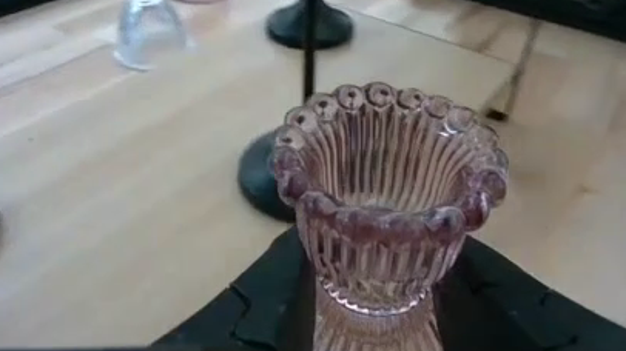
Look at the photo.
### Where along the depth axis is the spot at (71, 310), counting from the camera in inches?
8 in

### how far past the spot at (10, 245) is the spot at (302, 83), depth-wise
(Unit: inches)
4 in

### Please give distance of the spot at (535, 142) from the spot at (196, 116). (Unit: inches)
10 in

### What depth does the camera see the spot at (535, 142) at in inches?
15 in

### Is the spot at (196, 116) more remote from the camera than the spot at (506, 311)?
yes

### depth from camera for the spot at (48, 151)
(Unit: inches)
11 in

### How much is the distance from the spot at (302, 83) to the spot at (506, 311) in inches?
11 in

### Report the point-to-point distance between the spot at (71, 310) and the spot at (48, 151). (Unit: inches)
4 in

